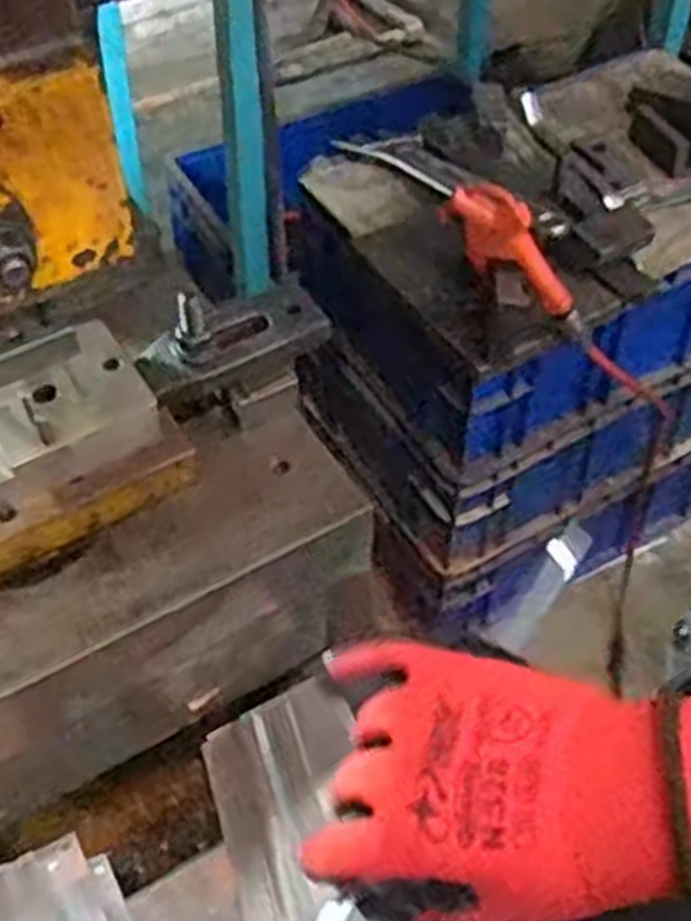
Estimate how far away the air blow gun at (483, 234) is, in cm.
86.5
